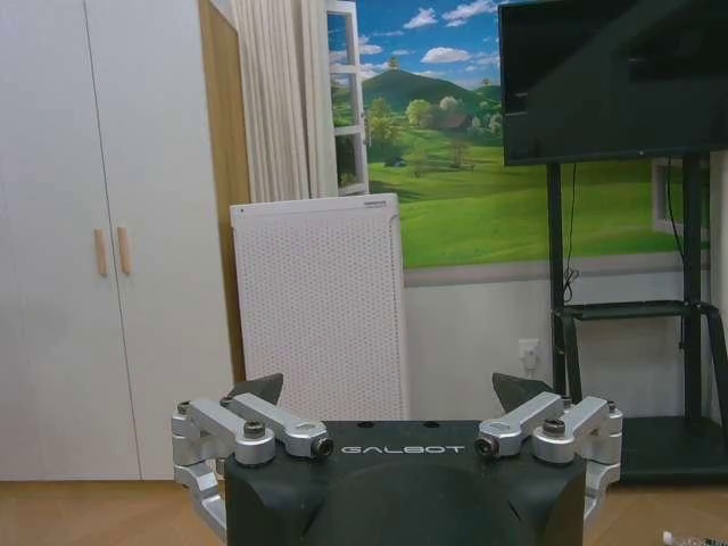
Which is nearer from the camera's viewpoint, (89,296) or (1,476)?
(89,296)

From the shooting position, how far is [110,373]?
5.394ft

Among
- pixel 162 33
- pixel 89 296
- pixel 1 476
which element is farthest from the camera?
pixel 1 476

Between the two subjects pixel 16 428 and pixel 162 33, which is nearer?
pixel 162 33

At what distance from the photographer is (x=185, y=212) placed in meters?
1.545

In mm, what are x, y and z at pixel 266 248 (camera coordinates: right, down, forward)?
(-334, -109, 1505)

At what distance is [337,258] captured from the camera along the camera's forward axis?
1.483m

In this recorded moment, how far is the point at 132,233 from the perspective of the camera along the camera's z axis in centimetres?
157.5

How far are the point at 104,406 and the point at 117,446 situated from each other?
161 millimetres

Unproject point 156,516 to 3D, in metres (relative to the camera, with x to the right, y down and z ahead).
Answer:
(-0.738, 0.831, 1.563)

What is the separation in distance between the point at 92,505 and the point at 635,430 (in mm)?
2121

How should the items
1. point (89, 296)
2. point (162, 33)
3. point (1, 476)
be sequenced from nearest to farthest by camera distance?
point (162, 33), point (89, 296), point (1, 476)

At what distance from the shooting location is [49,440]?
170.6 centimetres

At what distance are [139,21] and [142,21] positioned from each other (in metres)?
0.012

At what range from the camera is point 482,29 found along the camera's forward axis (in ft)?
6.035

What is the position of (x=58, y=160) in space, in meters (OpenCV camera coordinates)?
(-1.096, -0.429, 1.577)

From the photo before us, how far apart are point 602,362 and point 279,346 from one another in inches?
54.45

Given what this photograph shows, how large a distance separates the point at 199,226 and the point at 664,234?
1.846 m

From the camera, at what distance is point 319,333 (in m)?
1.517

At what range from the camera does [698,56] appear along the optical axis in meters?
1.550

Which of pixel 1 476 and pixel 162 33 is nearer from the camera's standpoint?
pixel 162 33

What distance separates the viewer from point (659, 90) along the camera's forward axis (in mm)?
1572

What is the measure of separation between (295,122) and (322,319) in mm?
846
